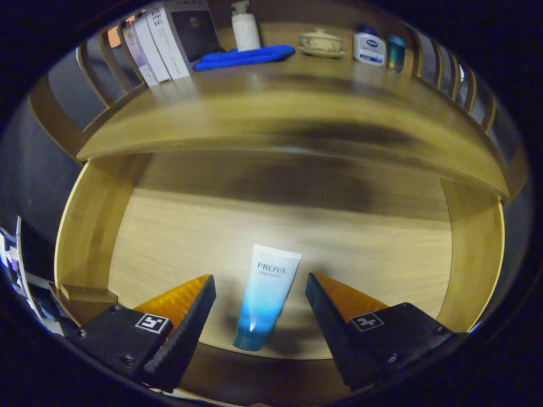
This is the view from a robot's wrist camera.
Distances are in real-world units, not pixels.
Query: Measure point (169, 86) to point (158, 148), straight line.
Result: They're about 18.6 cm apart.
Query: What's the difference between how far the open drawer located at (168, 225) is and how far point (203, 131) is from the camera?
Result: Estimated 9.8 cm.
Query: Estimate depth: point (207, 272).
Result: Around 18.0 cm.
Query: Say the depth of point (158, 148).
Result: I'd say 12.2 cm.
